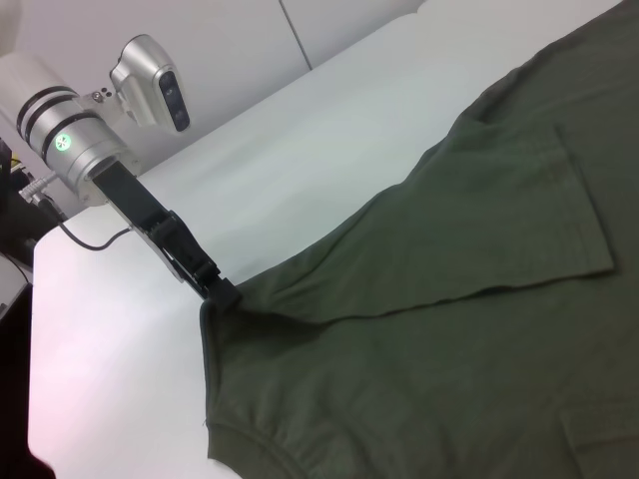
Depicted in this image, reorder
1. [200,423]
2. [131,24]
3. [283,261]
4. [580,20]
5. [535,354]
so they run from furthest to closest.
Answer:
[131,24], [580,20], [283,261], [200,423], [535,354]

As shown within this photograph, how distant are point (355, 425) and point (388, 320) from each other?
0.264 ft

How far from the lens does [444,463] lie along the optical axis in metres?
0.314

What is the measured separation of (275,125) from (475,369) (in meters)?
0.490

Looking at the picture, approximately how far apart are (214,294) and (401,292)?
0.447ft

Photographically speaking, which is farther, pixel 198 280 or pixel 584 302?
pixel 198 280

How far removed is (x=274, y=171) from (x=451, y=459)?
0.416 m

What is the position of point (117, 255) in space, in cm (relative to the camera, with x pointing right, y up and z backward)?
(-22.9, -1.5, -67.1)

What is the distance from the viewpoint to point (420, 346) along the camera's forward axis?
0.381 metres

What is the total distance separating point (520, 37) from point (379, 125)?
7.04 inches

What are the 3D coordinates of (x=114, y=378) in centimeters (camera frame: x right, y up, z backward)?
(-17.3, -11.2, -50.1)

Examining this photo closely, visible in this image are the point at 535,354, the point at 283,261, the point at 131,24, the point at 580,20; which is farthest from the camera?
the point at 131,24

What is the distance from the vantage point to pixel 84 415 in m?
0.480

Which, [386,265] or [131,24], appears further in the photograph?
[131,24]

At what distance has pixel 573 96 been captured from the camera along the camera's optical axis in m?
0.521

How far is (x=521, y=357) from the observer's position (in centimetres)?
34.3

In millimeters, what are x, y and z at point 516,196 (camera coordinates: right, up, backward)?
(141, 34, -448)

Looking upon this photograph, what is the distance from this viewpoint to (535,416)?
312 millimetres

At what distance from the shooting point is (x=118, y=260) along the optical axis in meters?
0.659

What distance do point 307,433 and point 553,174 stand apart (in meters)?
0.258

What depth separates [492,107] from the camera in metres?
0.559

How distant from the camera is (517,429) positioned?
0.311m

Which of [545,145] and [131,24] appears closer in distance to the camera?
[545,145]
